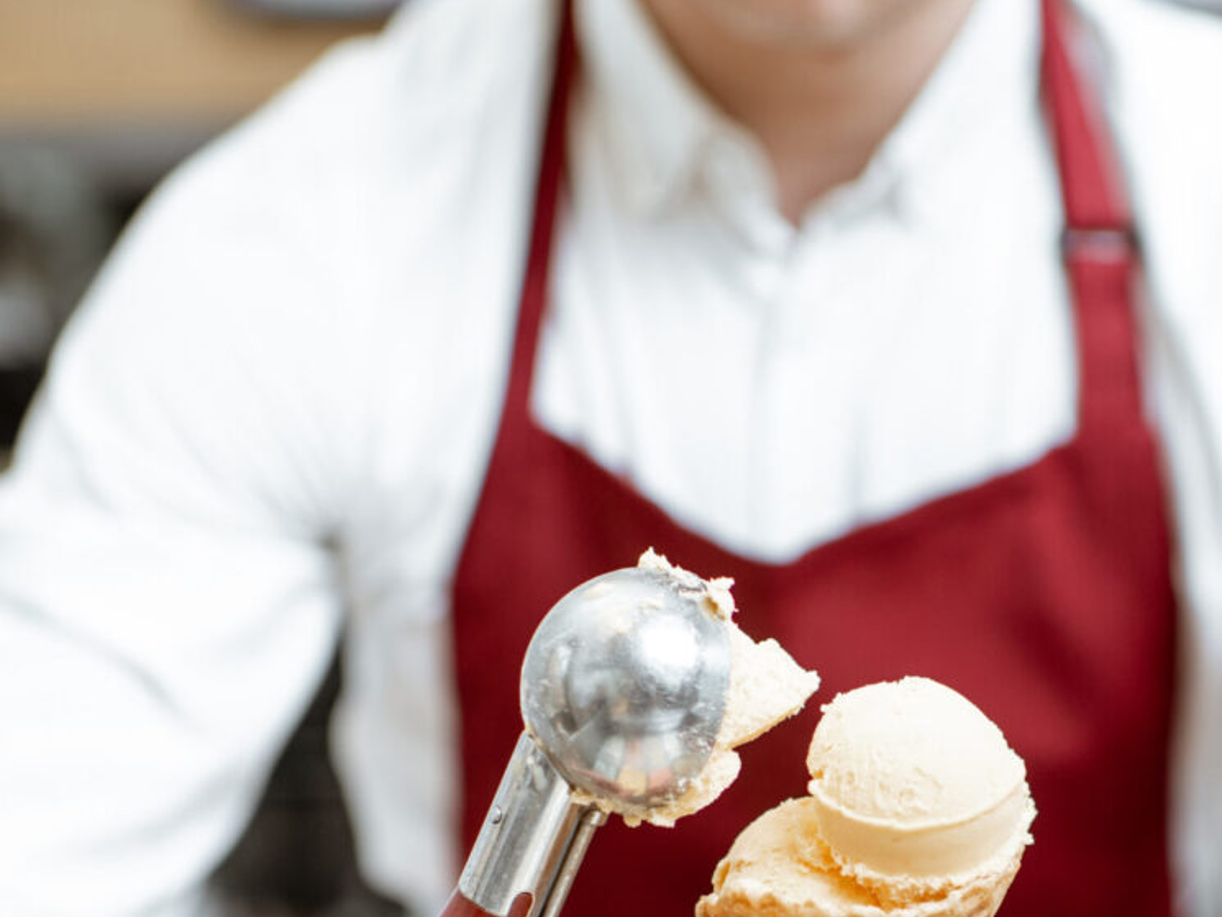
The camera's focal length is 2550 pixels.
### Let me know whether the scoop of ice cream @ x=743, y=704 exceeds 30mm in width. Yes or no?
yes

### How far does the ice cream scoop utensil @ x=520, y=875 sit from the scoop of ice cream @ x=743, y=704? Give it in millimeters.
60mm

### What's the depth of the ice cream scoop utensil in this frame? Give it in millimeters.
544mm

